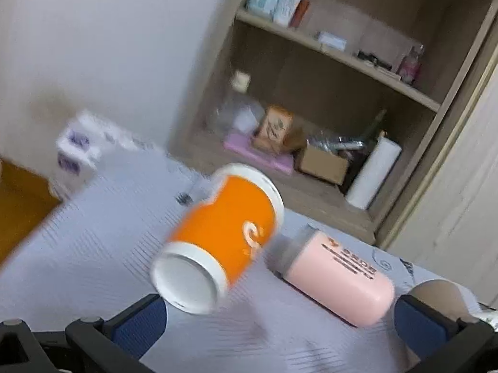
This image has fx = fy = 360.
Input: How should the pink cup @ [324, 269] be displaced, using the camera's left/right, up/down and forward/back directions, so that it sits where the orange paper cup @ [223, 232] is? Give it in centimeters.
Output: 8.8 left / 3.9 up / 5.9 back
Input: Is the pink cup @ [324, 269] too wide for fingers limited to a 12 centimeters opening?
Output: no
